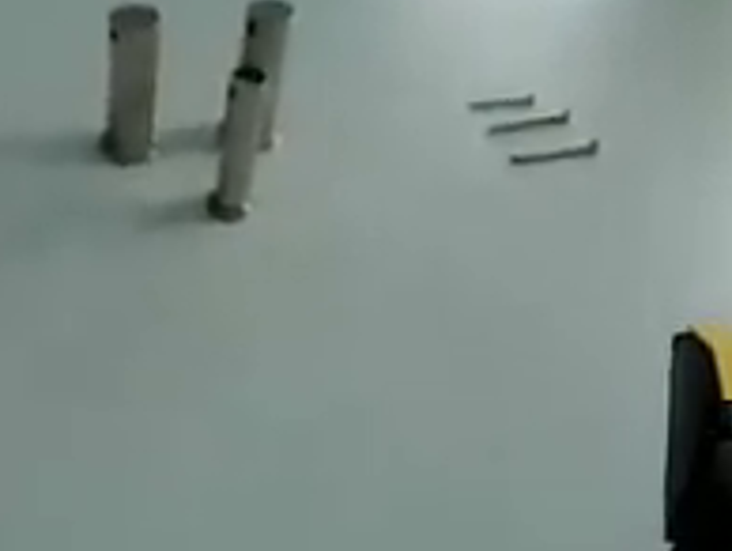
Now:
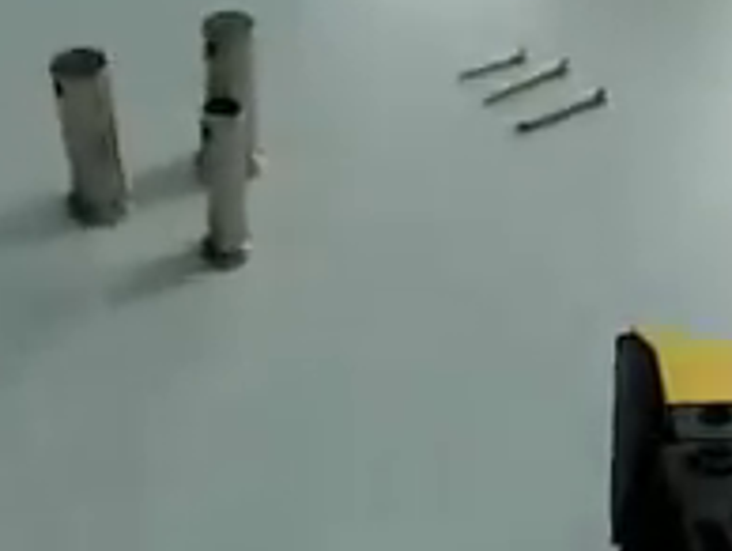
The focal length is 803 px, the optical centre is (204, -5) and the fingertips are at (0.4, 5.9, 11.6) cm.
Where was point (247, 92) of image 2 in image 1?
[275, 71]
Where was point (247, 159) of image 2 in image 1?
[263, 133]
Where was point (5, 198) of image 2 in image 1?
[39, 128]
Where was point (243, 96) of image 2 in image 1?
[270, 73]
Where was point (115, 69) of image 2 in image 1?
[163, 29]
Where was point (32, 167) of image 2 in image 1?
[69, 106]
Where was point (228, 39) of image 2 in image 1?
[267, 22]
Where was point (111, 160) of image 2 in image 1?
[145, 110]
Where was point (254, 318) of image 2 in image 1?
[245, 270]
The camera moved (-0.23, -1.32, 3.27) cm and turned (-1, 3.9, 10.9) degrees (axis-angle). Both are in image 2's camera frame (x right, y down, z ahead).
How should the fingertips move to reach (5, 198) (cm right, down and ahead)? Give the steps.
Match in image 1: (39, 128)
Lens distortion: too large to triangulate
Depth by eye ≈ 29.9 cm
Right of the camera ≈ -7.7 cm
Down from the camera ≈ 7.9 cm
Offset = (right, down, depth) - fingertips = (-7.7, 7.9, 29.9) - (0.4, 5.9, 11.6) = (-8.1, 2.0, 18.3) cm
Would the fingertips close on that exact spot? no
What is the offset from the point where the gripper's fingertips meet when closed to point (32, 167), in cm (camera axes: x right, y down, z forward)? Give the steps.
Match in image 1: (69, 106)
Lens distortion: too large to triangulate
Depth by eye ≈ 31.5 cm
Right of the camera ≈ -7.0 cm
Down from the camera ≈ 7.0 cm
Offset = (right, down, depth) - fingertips = (-7.0, 7.0, 31.5) - (0.4, 5.9, 11.6) = (-7.4, 1.1, 19.9) cm
Would the fingertips close on that exact spot? no
